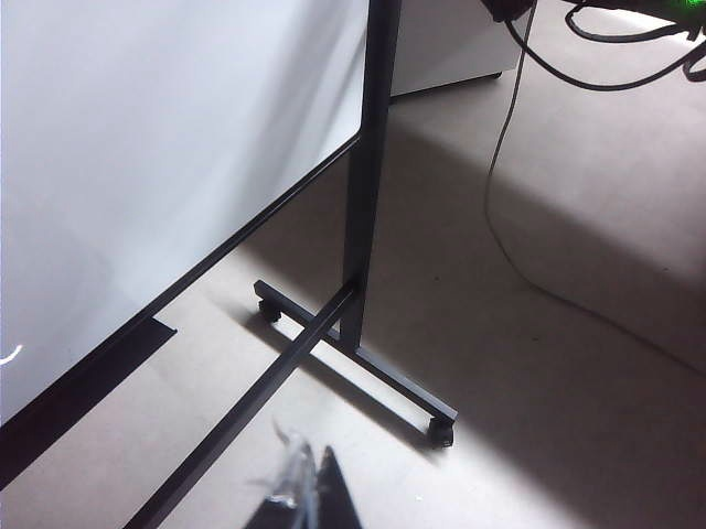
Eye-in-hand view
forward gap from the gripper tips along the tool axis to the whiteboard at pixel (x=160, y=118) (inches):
10.7
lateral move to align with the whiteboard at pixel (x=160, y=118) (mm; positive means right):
-127
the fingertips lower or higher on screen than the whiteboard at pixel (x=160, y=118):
lower
